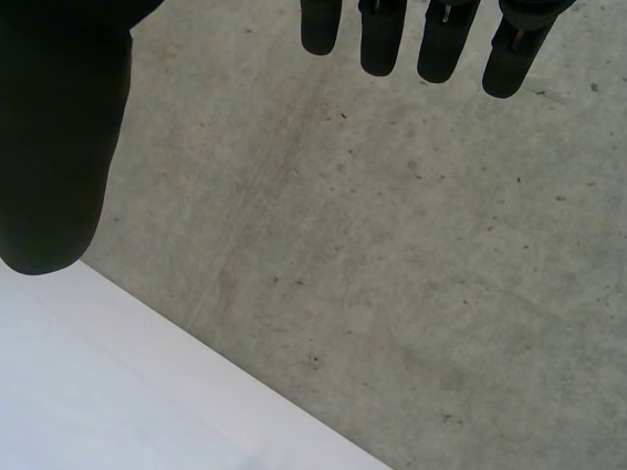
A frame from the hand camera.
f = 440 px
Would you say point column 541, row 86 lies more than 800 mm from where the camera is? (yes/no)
No

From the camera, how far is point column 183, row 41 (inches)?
Looks like 28.8 in.

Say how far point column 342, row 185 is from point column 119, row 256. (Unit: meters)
It comes to 0.412 m.

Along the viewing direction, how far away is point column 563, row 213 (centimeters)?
Its depth is about 58.6 cm.

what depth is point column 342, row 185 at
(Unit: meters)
Around 0.660 m.

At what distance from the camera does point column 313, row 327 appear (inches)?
Estimated at 26.3 in.

